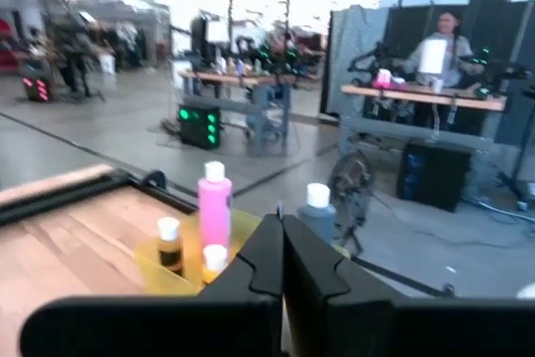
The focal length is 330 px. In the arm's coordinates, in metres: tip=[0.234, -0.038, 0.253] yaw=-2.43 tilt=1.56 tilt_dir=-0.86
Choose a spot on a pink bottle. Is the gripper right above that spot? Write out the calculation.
Pink bottle: pixel (214, 185)
Going straight down, the gripper lands: below the picture
Gap right in the picture ≈ -0.066 m
Gap up in the picture ≈ 0.350 m
Picture right, in the arm's axes = (cos(yaw), sin(yaw)) = (cos(-2.43), sin(-2.43)) = (-0.757, -0.653)
Picture up, in the arm's axes = (-sin(yaw), cos(yaw)) = (0.653, -0.757)
Move = gap right · picture right + gap up · picture up = -0.066 · (-0.757, -0.653) + 0.350 · (0.653, -0.757) = (0.279, -0.222) m
Goal = tip + move = (0.234, -0.038) + (0.279, -0.222) = (0.513, -0.260) m
Distance to move = √(0.279² + (-0.222)²) = 0.357 m
Lined up (within 0.02 m)? 0.357 ≥ 0.02, so no
